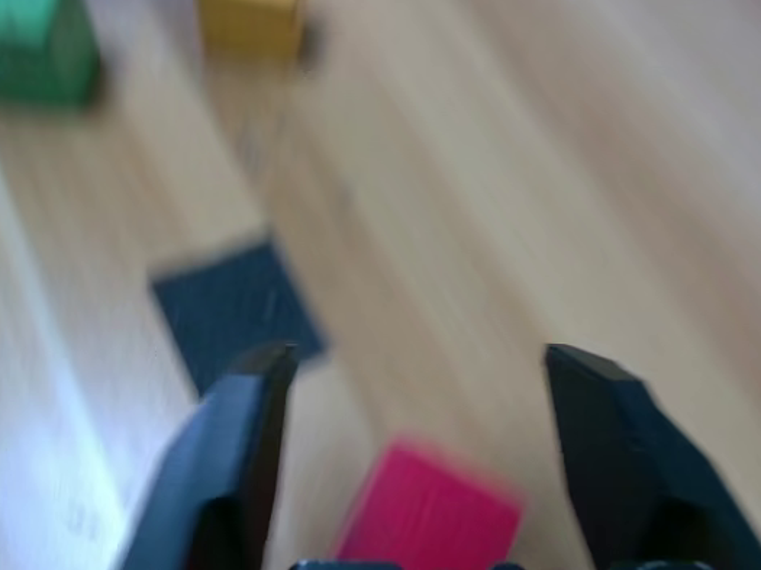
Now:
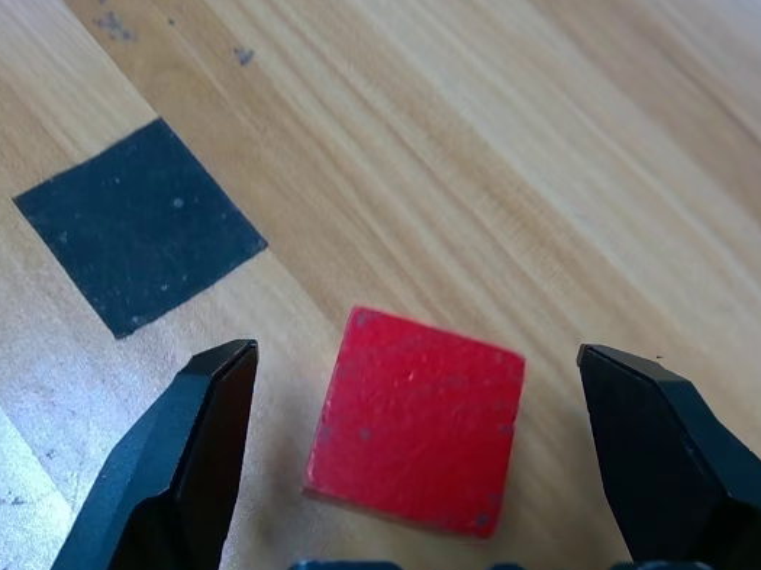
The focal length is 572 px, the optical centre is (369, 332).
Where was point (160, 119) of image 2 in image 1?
[270, 233]
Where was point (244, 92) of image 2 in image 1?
[340, 222]
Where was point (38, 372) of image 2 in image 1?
[137, 421]
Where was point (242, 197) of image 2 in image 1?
[322, 309]
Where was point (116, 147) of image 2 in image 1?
[232, 250]
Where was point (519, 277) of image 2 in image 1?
[539, 418]
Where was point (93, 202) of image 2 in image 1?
[206, 292]
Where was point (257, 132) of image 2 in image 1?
[344, 257]
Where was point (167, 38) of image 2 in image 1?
[288, 169]
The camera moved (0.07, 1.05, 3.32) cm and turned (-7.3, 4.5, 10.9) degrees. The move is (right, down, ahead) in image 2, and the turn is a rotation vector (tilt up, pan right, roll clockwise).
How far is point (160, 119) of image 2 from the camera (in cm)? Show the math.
In image 1: (270, 233)
Lens distortion: small
With the camera's turn undone = (270, 233) rotated by (7.3, -4.5, -10.9) degrees = (195, 180)
Shift in y = 180 - 119 = 61 px
Pixels from centre = 180 - 332 = -152 px
Depth = (focal length * move down - pixels from centre * move ahead) / shift = (572 * 1.05 - (-152) * 3.32) / 61 = (600.6 - (-504.64)) / 61 = 1105.24 / 61 = 18.1 cm
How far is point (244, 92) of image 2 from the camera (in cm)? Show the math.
In image 1: (340, 222)
Lens distortion: small
With the camera's turn undone = (340, 222) rotated by (7.3, -4.5, -10.9) degrees = (265, 155)
Shift in y = 155 - 92 = 63 px
Pixels from centre = 155 - 332 = -177 px
Depth = (focal length * move down - pixels from centre * move ahead) / shift = (572 * 1.05 - (-177) * 3.32) / 63 = (600.6 - (-587.64)) / 63 = 1188.24 / 63 = 18.9 cm
